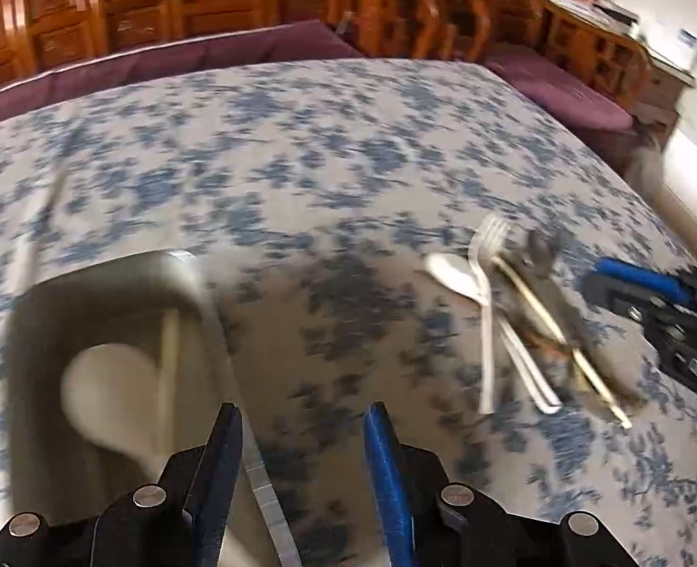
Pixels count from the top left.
Prompt: How far away does the point at (209, 8) sit from the point where this was shot?
Response: 37.7 inches from the camera.

Prompt: How far away does the point at (618, 296) sit from the point where this was shot?
Response: 7.6 inches from the camera.

Prompt: How far away does the point at (454, 289) sit from the point where this was shot?
Response: 12.0 inches from the camera.

Prompt: How far away does the point at (310, 58) sit from the point where this was shot?
Response: 34.8 inches from the camera.

Prompt: How far away does the point at (617, 478) sit from the point where this was shot?
Response: 8.9 inches from the camera.

Prompt: How far away does the point at (463, 126) sit from the point where this was shot?
Response: 19.8 inches from the camera.

Prompt: Can you estimate how far the point at (617, 478) is from the point at (209, 8)?
Response: It comes to 50.3 inches.

Prompt: Measure how far the point at (347, 67) and the point at (463, 126) are from each other.
Response: approx 8.4 inches

